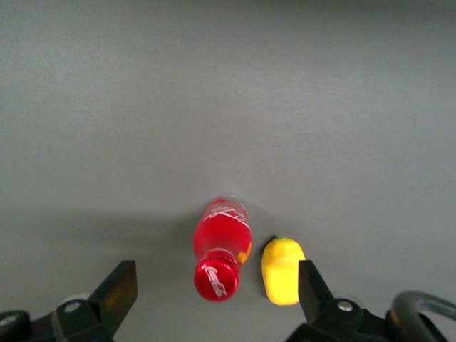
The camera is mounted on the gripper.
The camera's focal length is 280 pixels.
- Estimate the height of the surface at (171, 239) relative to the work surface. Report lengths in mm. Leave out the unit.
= 0
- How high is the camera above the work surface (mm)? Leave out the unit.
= 342
